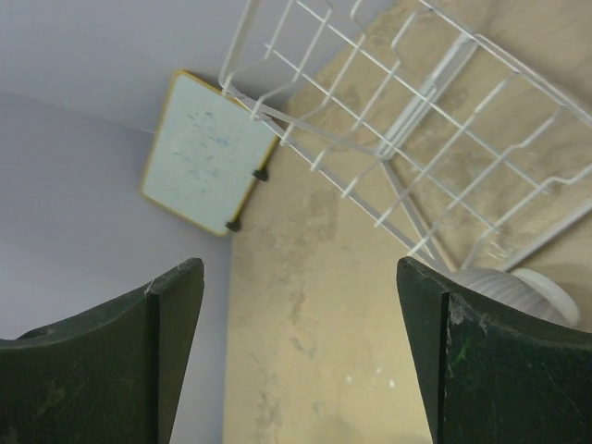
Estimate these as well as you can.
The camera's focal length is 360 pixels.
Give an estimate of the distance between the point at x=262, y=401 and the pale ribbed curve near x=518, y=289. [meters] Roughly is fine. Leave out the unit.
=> 0.51
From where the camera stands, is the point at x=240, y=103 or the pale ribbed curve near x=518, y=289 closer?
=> pale ribbed curve near x=518, y=289
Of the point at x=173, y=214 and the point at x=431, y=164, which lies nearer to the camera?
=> point at x=431, y=164
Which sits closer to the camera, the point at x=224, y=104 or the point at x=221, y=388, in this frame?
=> point at x=224, y=104
